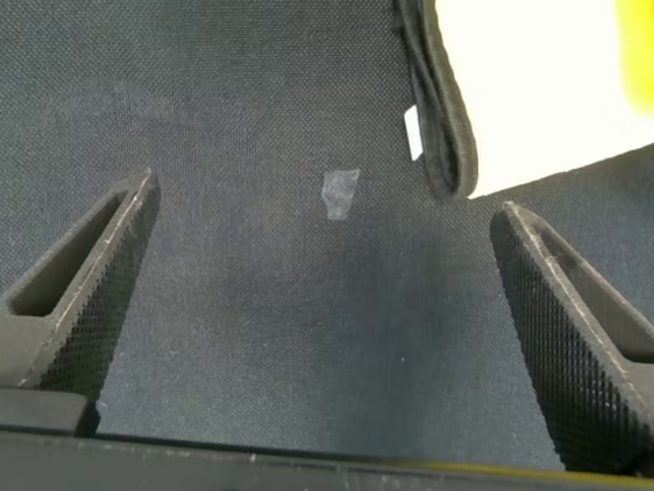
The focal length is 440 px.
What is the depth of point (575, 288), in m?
0.090
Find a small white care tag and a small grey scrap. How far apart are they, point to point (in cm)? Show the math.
Small white care tag: at (412, 116), depth ≈ 22.2 cm
Small grey scrap: at (338, 179), depth ≈ 22.3 cm
Difference in the image plane ≈ 4.9 cm
Depth difference = 22.3 - 22.2 = 0.1 cm
Straight-line distance = √(difference in the image plane² + depth difference²) = √(4.9² + 0.1²) = 4.9 cm
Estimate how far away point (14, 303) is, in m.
0.081
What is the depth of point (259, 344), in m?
0.230
